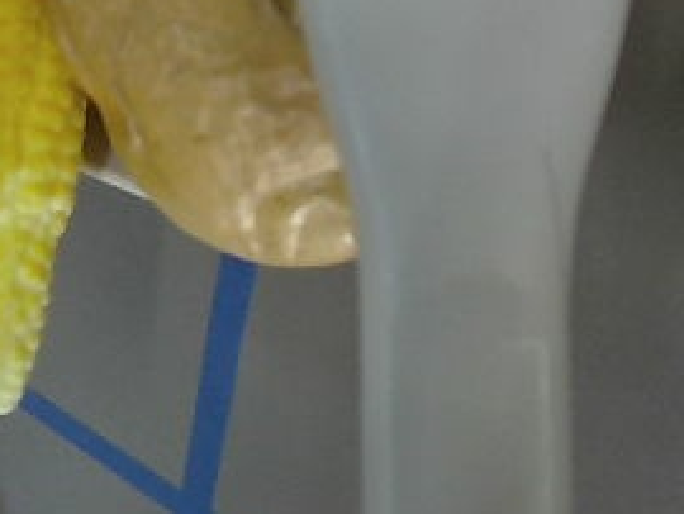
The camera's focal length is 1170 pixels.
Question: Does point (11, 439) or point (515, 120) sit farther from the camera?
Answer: Point (11, 439)

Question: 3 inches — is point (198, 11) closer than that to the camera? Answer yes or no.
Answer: No

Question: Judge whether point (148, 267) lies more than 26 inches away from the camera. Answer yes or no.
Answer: No

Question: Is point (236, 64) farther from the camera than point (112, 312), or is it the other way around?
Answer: Point (112, 312)

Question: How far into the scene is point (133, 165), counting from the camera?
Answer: 6.9 inches

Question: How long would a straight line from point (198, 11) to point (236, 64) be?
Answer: 0.3 inches

